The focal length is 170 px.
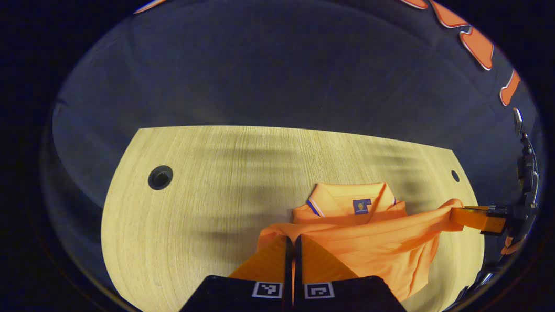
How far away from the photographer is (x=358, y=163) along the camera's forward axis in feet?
1.097

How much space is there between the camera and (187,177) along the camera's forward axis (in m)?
0.279

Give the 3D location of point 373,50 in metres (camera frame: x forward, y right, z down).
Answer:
(0.179, 0.142, -0.194)

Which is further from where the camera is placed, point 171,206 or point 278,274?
point 171,206

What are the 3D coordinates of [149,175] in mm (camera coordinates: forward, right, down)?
(269, -264, 39)

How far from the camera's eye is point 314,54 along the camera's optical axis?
0.202m

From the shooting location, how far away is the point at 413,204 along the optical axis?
26.5 centimetres

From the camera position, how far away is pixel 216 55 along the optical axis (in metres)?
0.207

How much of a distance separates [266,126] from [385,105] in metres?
0.265

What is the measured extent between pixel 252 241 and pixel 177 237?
12.3cm

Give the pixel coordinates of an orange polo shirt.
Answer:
[372, 237]

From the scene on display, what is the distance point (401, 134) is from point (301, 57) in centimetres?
36.6

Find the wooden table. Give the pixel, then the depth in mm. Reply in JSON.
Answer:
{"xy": [193, 216], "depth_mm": 230}

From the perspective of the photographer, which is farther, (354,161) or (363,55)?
(354,161)

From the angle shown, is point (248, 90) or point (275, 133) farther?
point (275, 133)

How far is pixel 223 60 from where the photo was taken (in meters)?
0.216

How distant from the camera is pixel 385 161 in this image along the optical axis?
34.8 cm

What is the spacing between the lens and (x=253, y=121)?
13.67 inches

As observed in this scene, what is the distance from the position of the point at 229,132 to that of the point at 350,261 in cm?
36.0
